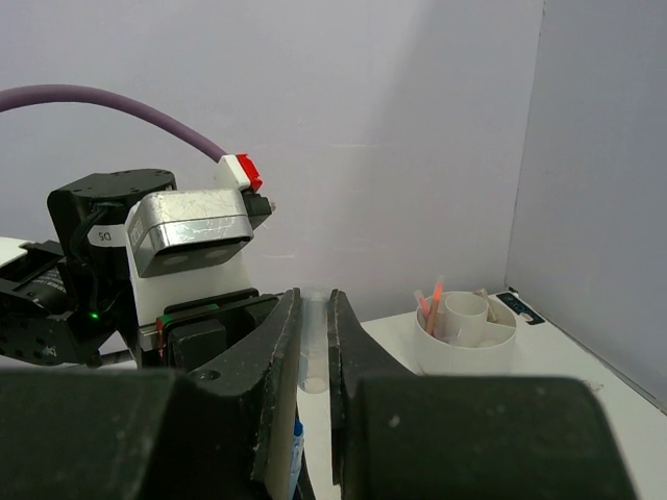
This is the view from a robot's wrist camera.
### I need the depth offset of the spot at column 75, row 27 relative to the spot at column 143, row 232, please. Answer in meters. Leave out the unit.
0.355

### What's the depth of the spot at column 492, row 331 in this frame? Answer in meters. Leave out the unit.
0.593

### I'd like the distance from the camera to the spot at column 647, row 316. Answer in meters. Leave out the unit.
0.588

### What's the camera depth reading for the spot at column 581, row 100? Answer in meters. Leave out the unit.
0.626

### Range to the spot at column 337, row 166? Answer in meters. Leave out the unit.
0.683

